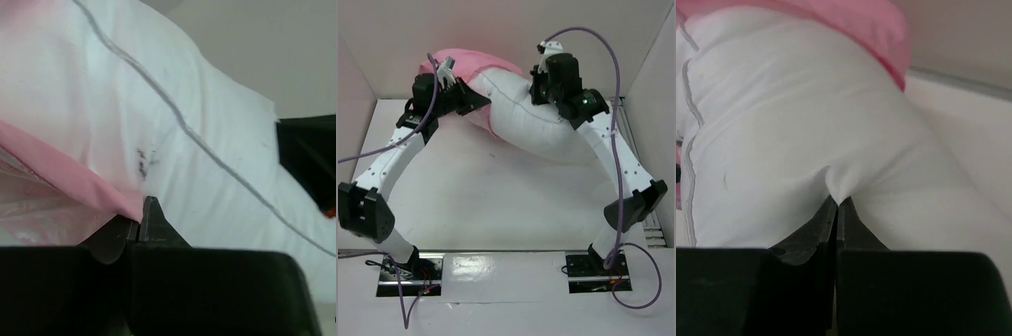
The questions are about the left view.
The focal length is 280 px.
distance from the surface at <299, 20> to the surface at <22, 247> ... 29 inches
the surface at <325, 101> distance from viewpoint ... 24 inches
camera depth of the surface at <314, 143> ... 9 inches
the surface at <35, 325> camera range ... 1 inch
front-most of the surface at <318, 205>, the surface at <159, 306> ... the surface at <159, 306>
